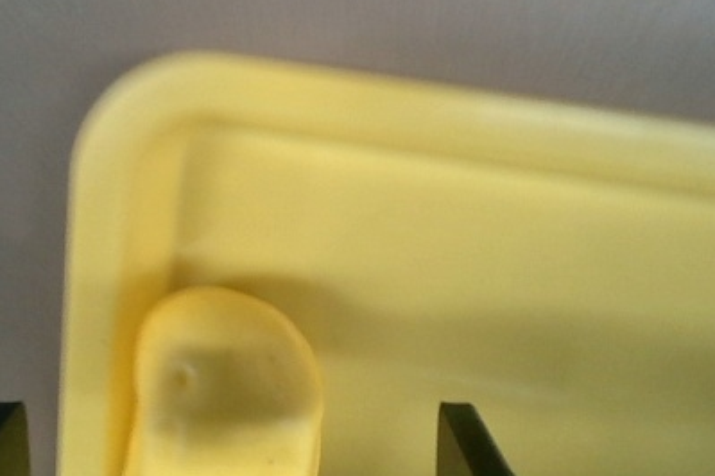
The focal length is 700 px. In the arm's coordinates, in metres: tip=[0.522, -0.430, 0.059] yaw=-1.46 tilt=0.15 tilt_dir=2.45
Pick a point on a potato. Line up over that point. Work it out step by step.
Potato: at (223, 444)
Where the gripper would land: (252, 387)
Error right in the picture: about -0.009 m
Error up in the picture: about -0.016 m
Picture right, in the arm's axes = (cos(yaw), sin(yaw)) = (cos(-1.46), sin(-1.46)) = (0.111, -0.994)
Picture up, in the arm's axes = (-sin(yaw), cos(yaw)) = (0.994, 0.111)
Move = error right * picture right + error up * picture up = -0.009 * (0.111, -0.994) + (-0.016) * (0.994, 0.111) = (-0.017, 0.007) m
New position = tip + move = (0.522, -0.430) + (-0.017, 0.007) = (0.505, -0.423) m
Distance to move = sqrt((-0.017)^2 + 0.007^2) = 0.018 m
Lined up already (within 0.02 m)? 0.018 < 0.02, so yes
